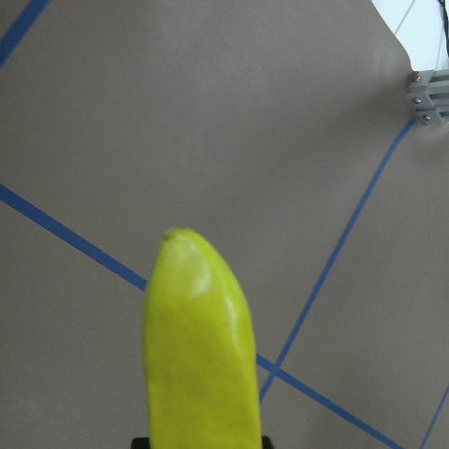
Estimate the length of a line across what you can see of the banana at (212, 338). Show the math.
True span ~ 3.8 cm
Edges: (144, 343), (253, 336)
Span in pixels = sqrt((253 - 144)**2 + (343 - 336)**2) = 109 px
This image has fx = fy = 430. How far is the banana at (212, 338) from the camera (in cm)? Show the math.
Distance from the camera = focal length * true span / span in pixels = 430 * 3.8 / 109 = 15.0 cm
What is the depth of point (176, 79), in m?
0.37
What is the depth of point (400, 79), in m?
0.51
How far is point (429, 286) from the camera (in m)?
0.58
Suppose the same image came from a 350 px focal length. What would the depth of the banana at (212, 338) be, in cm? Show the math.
Distance from the camera = focal length * true span / span in pixels = 350 * 3.8 / 109 = 12.2 cm
